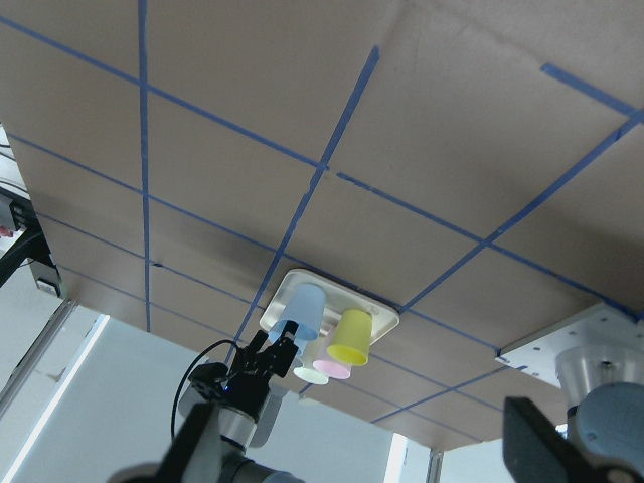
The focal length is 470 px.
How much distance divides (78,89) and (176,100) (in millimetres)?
146

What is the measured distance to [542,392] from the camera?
3.022ft

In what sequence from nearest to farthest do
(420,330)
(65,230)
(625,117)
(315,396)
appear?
(625,117), (420,330), (65,230), (315,396)

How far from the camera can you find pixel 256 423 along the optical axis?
726 millimetres

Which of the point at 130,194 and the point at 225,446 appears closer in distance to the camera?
the point at 225,446

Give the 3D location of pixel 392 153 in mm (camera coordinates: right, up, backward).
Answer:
(80, 103, -545)

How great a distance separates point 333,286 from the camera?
82.0 cm

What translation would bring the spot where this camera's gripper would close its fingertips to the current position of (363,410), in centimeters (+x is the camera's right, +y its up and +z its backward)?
(10.2, -42.7, -118.7)

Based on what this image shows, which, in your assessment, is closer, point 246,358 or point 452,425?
point 246,358

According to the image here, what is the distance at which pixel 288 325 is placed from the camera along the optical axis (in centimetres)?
81.0

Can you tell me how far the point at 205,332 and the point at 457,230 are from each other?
807mm

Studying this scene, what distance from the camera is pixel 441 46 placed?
1.400 ft

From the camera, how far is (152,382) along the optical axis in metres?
2.32

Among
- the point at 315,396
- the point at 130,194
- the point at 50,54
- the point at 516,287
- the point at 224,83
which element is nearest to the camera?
the point at 224,83

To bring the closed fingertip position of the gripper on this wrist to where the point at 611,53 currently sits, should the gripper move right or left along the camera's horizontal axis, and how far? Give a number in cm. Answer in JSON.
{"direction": "right", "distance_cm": 22.8}

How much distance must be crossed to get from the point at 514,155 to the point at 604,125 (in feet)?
0.28

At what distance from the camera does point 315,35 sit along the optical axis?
0.45 metres

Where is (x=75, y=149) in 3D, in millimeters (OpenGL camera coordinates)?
(-384, 143, -723)

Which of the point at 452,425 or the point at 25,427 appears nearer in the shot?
the point at 452,425

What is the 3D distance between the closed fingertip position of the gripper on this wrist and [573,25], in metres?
0.37

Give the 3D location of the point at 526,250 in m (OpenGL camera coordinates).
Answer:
(0.264, -0.011, -0.609)

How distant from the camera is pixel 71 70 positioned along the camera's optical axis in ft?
1.93

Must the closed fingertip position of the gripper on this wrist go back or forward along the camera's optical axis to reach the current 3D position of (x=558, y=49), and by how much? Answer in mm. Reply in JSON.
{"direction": "forward", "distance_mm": 238}

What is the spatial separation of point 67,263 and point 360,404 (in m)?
0.84

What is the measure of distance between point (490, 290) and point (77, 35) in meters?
0.64

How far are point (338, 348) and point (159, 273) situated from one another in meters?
0.43

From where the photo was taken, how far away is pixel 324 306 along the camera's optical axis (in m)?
0.89
